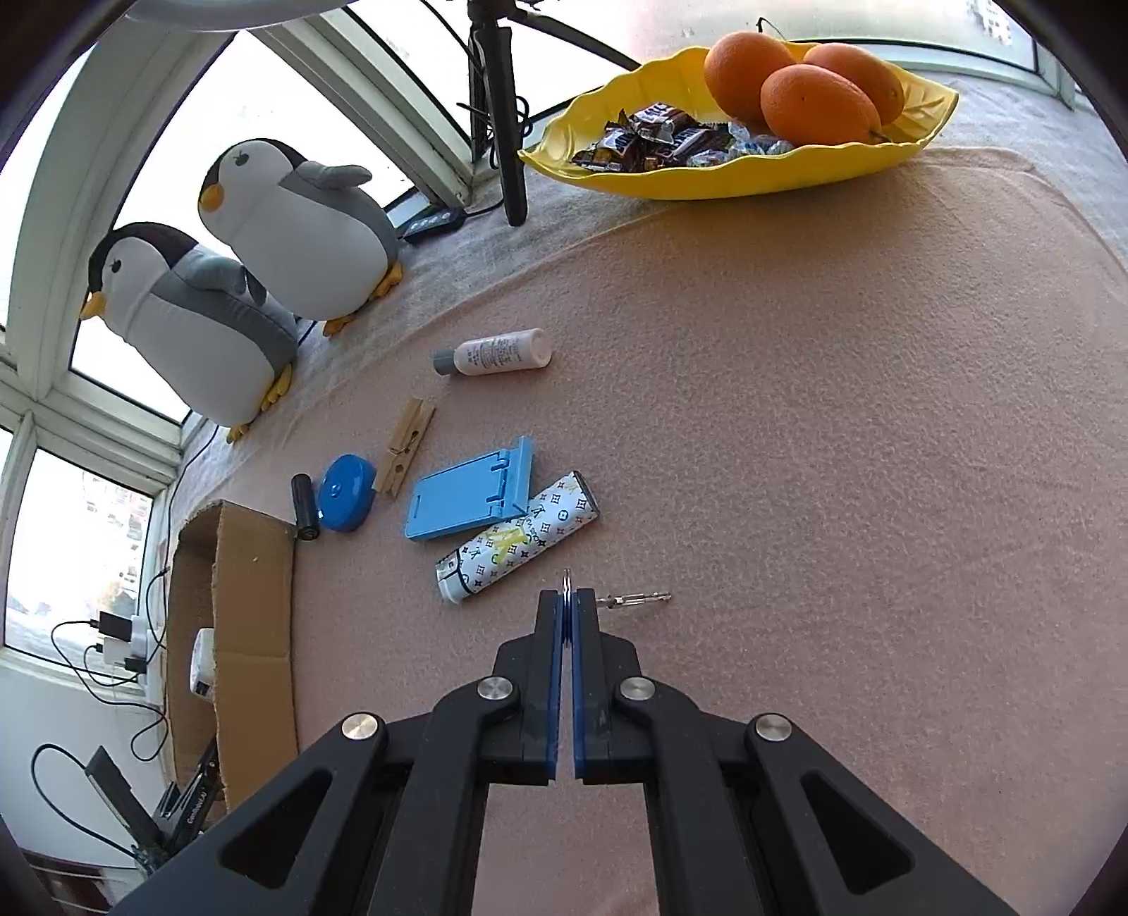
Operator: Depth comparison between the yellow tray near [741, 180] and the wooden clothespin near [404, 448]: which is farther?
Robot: The wooden clothespin is further away.
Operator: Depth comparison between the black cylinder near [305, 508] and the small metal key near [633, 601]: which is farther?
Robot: The black cylinder is further away.
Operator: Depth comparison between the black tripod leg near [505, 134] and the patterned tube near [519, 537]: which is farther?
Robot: The black tripod leg is further away.
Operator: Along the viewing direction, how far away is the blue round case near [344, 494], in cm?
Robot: It's roughly 24.5 centimetres from the lens.
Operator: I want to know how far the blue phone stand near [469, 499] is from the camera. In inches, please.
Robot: I'd estimate 7.9 inches.
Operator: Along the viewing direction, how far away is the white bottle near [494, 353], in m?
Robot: Its depth is about 0.213 metres.
